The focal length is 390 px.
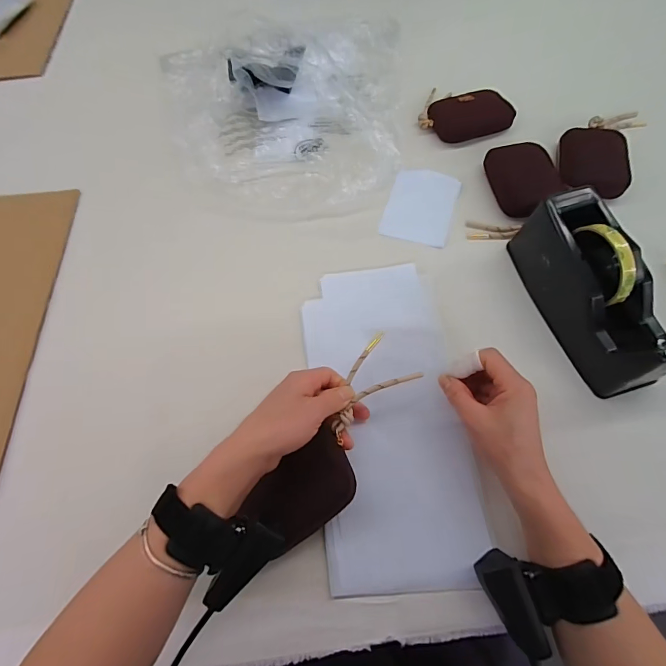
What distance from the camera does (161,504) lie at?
28.6 centimetres

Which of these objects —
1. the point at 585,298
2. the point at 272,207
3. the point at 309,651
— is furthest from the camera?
the point at 272,207

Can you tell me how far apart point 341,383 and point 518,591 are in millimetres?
217

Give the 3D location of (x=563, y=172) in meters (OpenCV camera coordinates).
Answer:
(0.299, -0.210, 0.490)

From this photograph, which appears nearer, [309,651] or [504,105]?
[309,651]

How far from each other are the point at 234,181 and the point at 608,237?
44.7 centimetres

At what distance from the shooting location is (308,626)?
0.349 metres

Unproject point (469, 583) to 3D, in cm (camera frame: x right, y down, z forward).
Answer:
(12.0, 21.7, 35.5)

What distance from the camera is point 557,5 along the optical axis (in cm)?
70.6

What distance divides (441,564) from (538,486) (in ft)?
0.394

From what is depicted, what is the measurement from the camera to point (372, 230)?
0.512 meters

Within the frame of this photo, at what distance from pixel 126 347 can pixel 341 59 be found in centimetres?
55.3

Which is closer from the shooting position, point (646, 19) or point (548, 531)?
point (548, 531)

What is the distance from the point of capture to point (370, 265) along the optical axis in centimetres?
50.6

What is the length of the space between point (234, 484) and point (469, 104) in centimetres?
57.4

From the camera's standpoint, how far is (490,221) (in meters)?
0.488

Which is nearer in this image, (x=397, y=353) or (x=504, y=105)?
(x=397, y=353)

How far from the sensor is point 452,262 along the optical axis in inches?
18.53

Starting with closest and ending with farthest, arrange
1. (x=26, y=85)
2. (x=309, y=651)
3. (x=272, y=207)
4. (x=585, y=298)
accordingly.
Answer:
(x=309, y=651) → (x=585, y=298) → (x=272, y=207) → (x=26, y=85)

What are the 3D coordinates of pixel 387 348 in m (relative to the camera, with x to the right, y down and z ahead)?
(0.061, 0.015, 0.431)

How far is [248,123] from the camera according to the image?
565 millimetres

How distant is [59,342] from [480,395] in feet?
1.592

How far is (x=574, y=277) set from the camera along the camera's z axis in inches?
14.96
